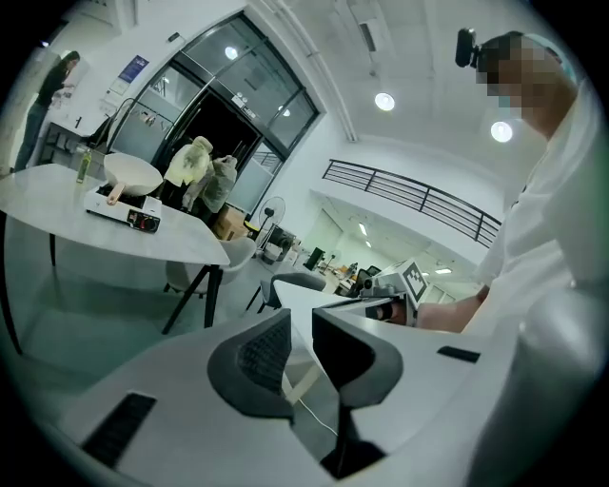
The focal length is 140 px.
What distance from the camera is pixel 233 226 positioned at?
8.521ft

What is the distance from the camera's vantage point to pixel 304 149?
11.027 ft

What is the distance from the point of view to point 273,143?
9.761ft

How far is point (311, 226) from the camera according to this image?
491.6cm

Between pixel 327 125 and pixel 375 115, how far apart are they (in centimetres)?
132.5

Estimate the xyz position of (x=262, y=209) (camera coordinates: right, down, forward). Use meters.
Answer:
(-0.952, -0.738, 3.115)

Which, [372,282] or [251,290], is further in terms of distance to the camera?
[251,290]

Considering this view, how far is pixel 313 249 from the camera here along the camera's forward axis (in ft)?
17.09

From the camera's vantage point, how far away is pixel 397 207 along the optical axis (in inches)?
118.01

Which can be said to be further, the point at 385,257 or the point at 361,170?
the point at 385,257

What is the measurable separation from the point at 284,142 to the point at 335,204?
7.597ft

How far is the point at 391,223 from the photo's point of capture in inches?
123.37

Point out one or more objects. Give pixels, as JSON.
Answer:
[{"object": "pan", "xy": [134, 173]}]

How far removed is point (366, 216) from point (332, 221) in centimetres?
166.5

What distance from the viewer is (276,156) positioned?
3.34m

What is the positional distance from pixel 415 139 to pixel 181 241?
476.5 cm

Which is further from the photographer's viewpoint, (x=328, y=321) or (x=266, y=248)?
(x=266, y=248)

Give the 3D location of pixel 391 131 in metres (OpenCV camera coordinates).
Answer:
(2.316, -2.961, 2.924)
